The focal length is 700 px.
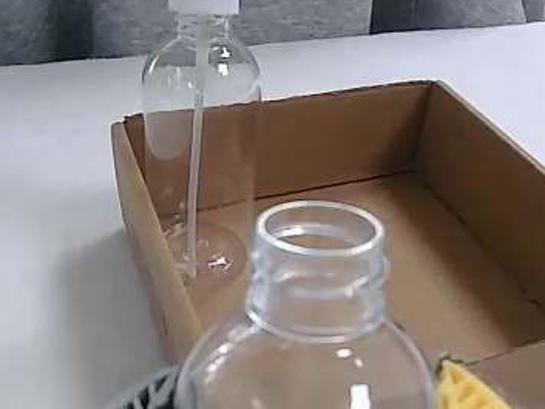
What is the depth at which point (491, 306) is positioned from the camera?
0.965 feet

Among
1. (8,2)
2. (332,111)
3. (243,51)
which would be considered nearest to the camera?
(243,51)

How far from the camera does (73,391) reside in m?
0.249

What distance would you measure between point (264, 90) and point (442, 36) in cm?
15.5

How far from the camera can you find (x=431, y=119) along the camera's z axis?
34.7 cm

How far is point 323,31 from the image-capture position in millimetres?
520

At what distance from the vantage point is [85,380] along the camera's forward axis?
0.253 meters

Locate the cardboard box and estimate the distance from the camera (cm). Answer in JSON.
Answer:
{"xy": [533, 221], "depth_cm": 28.9}

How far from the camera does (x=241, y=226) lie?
0.291 m

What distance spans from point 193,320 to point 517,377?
0.100 metres

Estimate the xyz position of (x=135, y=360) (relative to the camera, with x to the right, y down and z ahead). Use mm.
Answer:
(-52, 59, 261)

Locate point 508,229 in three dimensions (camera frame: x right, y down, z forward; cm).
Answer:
(10.3, 1.1, 30.5)

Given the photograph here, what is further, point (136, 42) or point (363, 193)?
point (136, 42)

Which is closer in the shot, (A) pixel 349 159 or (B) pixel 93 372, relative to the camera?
(B) pixel 93 372

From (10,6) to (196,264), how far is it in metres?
0.276

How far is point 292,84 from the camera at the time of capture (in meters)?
0.470

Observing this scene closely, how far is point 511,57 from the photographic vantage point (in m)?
0.501

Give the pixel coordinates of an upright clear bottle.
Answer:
[309,331]

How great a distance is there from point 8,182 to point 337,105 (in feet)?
0.553
